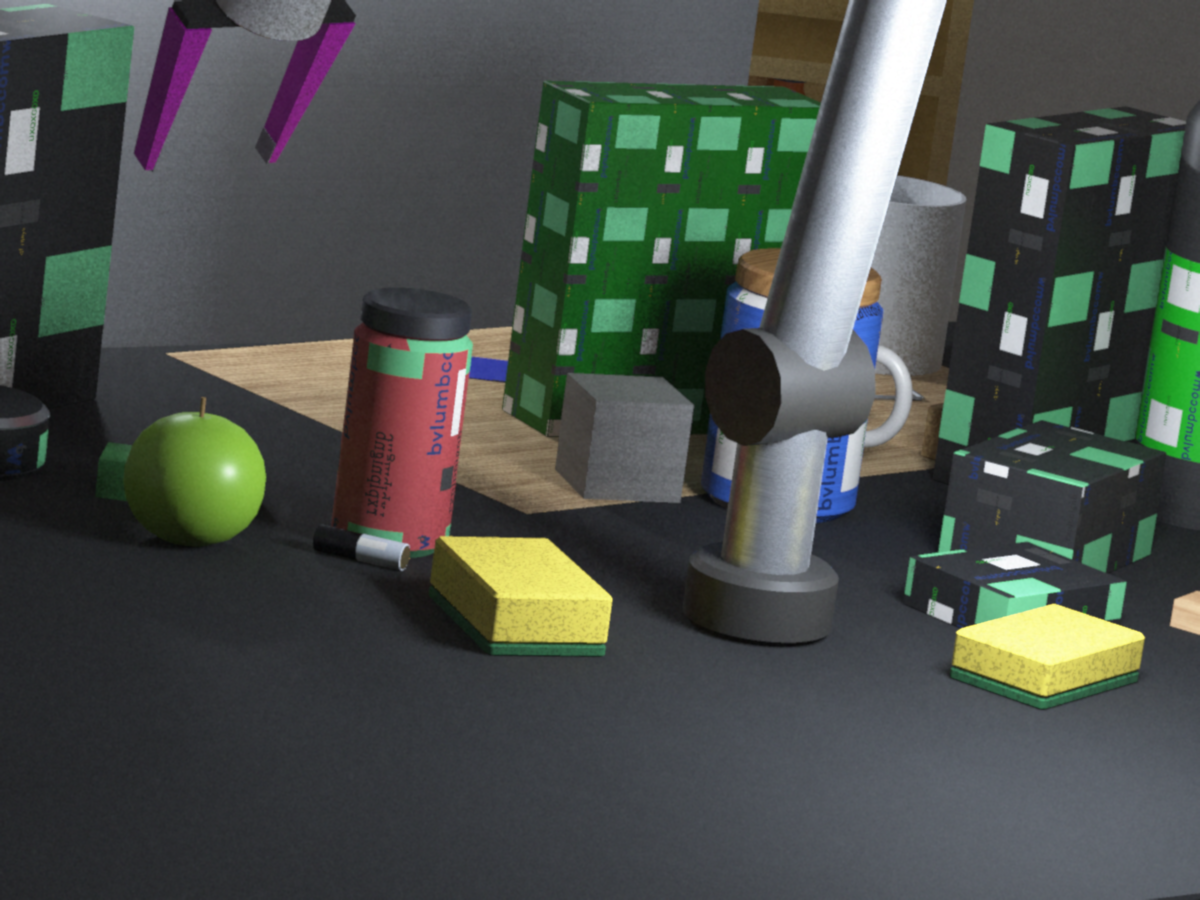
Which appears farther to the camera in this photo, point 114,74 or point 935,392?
point 935,392

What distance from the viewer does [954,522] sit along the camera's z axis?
2.62m

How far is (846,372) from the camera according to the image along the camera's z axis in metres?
2.41

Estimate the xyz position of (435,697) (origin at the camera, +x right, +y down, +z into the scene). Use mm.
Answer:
(-79, 119, 2271)

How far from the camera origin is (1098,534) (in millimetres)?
2610

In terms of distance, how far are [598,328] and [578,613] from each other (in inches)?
17.20

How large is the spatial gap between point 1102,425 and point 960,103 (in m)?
2.43

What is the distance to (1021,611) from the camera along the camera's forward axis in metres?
2.48

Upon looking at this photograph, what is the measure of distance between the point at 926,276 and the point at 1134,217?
27.2cm

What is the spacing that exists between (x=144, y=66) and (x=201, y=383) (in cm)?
42.2

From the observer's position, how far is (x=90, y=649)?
7.463ft

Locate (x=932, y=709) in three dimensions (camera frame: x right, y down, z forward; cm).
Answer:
(16.5, 12.9, 235.4)

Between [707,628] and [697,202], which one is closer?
[707,628]

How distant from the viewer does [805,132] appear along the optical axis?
279.5cm

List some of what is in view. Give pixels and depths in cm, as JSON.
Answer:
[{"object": "box", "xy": [1060, 276], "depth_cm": 272.3}]

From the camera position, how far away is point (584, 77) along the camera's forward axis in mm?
3345

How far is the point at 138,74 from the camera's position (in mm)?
3144

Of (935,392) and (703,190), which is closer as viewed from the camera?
(703,190)
